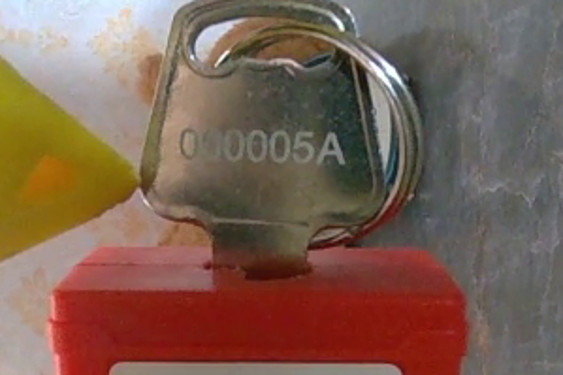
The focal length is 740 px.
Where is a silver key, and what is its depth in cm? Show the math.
Position in the image: (260, 153)
Edges: (144, 153), (372, 112)
Size in the image = √((372 − 144)² + (153 − 112)²) = 232 px
True size ≈ 2.4 cm
Distance from the camera = focal length × true size ÷ size in the image = 740 × 2.4 ÷ 232 = 7.7 cm
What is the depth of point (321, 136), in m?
0.075
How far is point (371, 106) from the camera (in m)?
0.078
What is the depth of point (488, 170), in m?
0.313
